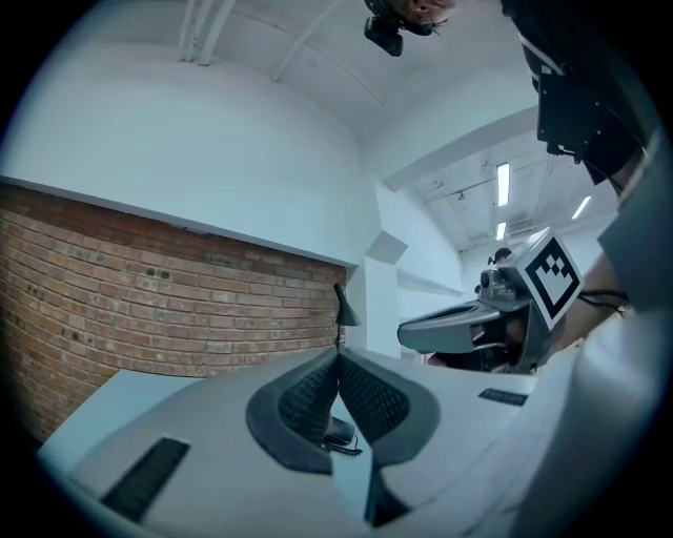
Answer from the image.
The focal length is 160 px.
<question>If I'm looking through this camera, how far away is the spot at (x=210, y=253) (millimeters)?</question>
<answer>649 millimeters</answer>
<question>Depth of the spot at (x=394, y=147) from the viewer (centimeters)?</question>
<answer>118.4 centimeters</answer>
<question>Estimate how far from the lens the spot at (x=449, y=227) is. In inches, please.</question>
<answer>147.0 inches</answer>
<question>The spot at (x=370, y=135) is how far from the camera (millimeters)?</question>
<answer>1445 millimeters</answer>
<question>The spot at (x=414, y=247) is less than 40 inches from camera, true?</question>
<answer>no</answer>
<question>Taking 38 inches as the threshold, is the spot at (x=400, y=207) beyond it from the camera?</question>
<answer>yes</answer>
